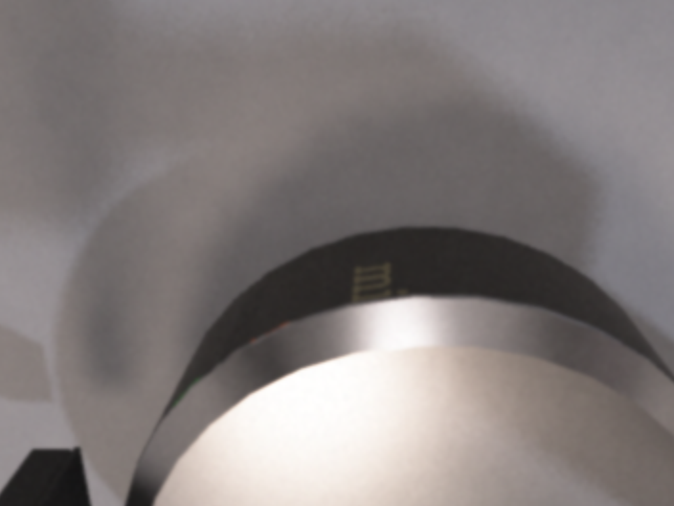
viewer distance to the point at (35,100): 4 in.
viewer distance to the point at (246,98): 4 in.
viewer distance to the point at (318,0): 4 in.
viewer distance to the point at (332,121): 4 in.
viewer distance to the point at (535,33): 4 in.
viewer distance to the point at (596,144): 4 in.
